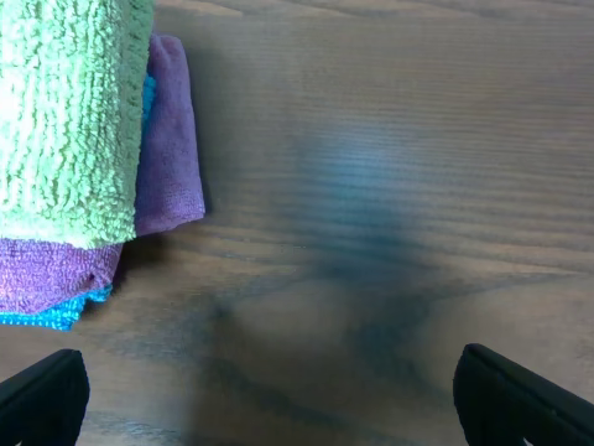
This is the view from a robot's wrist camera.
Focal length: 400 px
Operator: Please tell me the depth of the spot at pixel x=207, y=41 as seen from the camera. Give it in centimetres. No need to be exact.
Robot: 26 centimeters
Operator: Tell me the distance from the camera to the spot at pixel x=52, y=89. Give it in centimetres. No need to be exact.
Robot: 9 centimeters
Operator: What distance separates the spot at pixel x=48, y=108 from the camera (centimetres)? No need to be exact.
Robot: 9 centimeters
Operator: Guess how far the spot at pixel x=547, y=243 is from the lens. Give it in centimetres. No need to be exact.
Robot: 21 centimeters
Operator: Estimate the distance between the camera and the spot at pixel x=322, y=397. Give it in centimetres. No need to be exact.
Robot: 17 centimeters
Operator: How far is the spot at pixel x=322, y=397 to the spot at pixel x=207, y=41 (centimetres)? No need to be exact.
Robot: 22 centimeters
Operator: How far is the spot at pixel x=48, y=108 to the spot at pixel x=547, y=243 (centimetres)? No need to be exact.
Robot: 22 centimeters
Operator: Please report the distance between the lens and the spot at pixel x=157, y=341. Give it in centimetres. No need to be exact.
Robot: 18 centimeters
